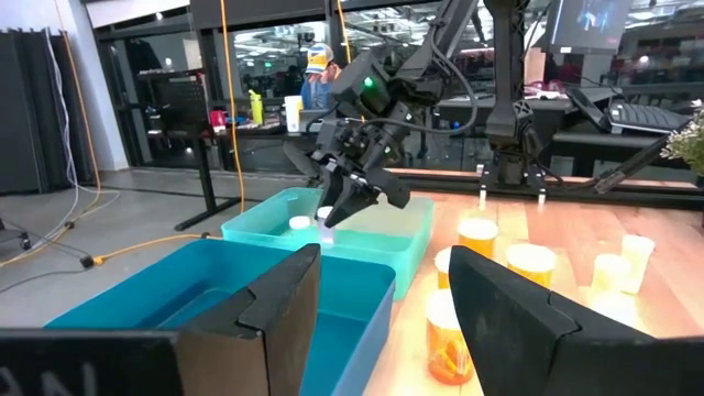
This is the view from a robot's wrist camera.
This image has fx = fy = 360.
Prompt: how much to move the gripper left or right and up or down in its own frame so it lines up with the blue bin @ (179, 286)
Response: Shift 21.7 cm to the left and 18.0 cm down.

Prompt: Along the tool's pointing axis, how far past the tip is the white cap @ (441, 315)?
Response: Close to 14.8 cm.

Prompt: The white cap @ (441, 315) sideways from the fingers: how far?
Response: About 6.1 cm to the right, I think.

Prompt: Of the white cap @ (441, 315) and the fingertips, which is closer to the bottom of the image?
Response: The white cap @ (441, 315) is closer to the bottom edge than the fingertips.

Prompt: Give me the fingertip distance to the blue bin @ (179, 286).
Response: approx 38.2 cm

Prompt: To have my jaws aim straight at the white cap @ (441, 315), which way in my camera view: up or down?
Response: Down from the camera's view.

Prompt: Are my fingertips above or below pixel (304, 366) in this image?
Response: The fingertips appear above pixel (304, 366) in the image.

